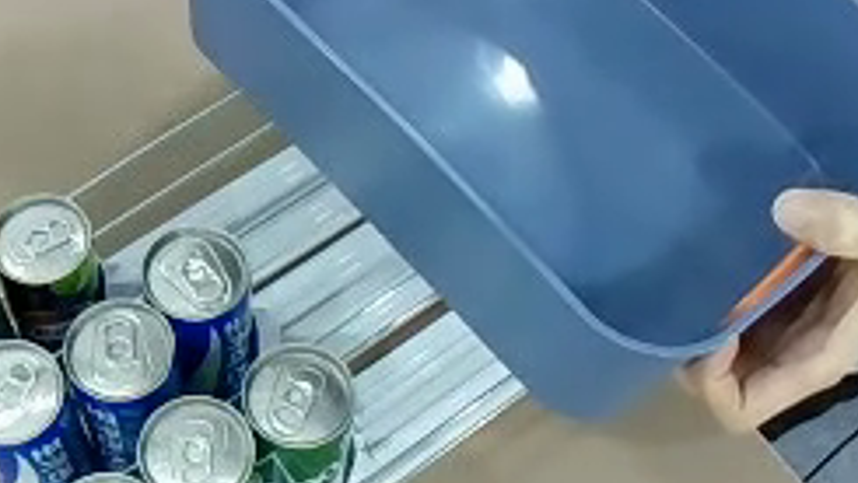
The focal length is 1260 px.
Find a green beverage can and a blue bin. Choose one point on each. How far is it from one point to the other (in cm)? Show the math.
Green beverage can: at (299, 404), depth ≈ 56.6 cm
Blue bin: at (565, 64), depth ≈ 53.9 cm
Offset in the image plane ≈ 19.2 cm
Depth offset = 56.6 - 53.9 = 2.7 cm
Straight-line distance = sqrt(offset in the image plane^2 + depth offset^2) = sqrt(19.2^2 + 2.7^2) = 19.4 cm
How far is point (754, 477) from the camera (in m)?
0.701
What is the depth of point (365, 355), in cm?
72.5
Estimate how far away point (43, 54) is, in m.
0.812
